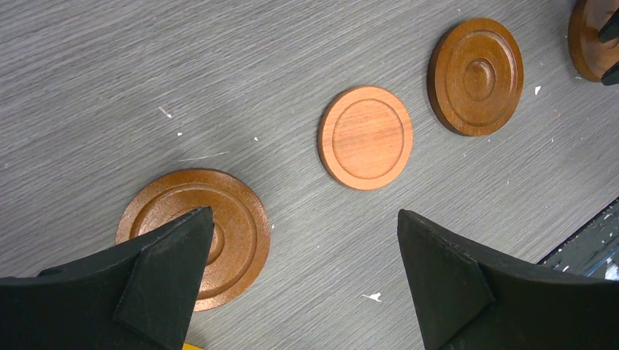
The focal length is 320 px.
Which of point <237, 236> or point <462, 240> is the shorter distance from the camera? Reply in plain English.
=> Closer: point <462, 240>
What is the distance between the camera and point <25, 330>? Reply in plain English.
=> I'd say 2.2 inches.
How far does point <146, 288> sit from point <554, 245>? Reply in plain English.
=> It comes to 18.0 inches.
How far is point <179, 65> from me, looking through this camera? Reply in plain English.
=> I'd say 8.8 inches.
